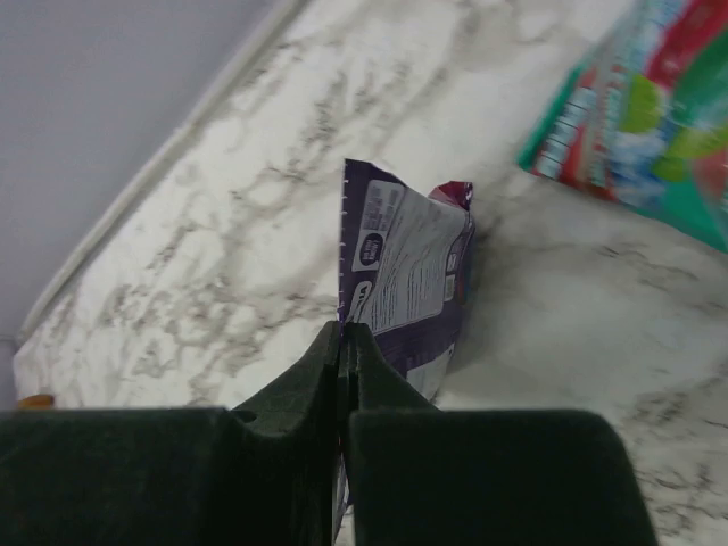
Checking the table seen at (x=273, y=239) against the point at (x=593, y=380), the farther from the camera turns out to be the table seen at (x=273, y=239).
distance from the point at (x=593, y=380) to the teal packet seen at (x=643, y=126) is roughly 12 centimetres
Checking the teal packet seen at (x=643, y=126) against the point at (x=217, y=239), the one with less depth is the teal packet seen at (x=643, y=126).
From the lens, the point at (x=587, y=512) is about 3 centimetres away.
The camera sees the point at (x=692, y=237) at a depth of 18 centimetres.
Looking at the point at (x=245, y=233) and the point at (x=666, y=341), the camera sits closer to the point at (x=666, y=341).
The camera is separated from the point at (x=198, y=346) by 43 centimetres.
